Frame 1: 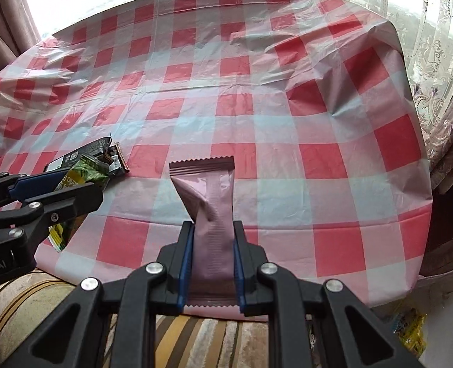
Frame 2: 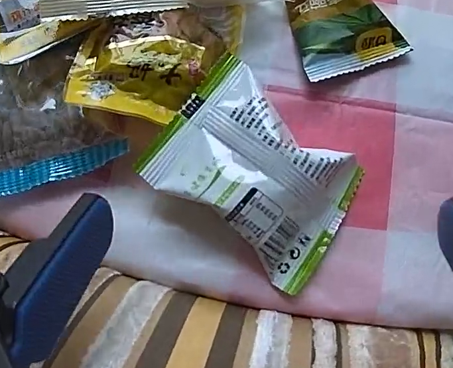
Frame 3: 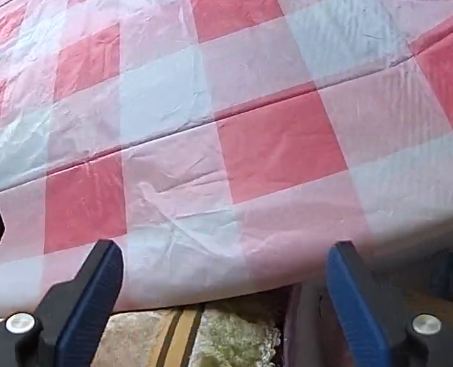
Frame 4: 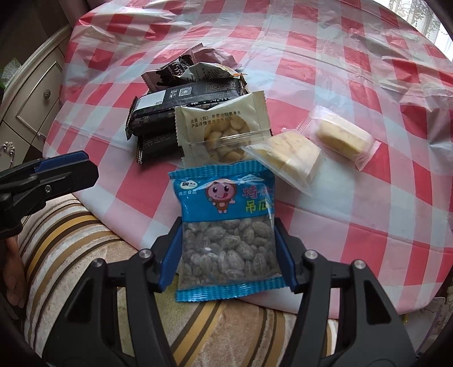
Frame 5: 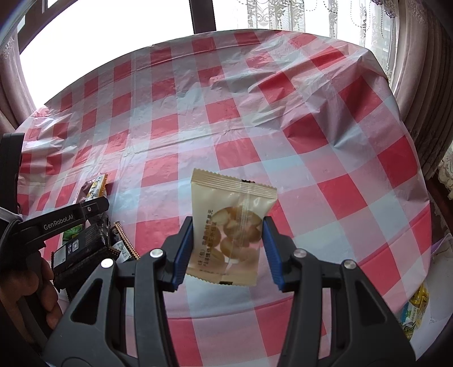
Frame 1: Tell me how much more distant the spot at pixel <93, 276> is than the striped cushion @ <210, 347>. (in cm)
5.8 cm

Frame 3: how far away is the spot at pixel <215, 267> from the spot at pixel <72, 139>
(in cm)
12.6 cm

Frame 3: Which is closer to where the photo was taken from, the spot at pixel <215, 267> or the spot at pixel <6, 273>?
the spot at pixel <215, 267>

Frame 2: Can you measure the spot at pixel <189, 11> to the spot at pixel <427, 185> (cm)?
12.4 cm

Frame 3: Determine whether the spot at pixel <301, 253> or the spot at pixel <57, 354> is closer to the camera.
the spot at pixel <57, 354>

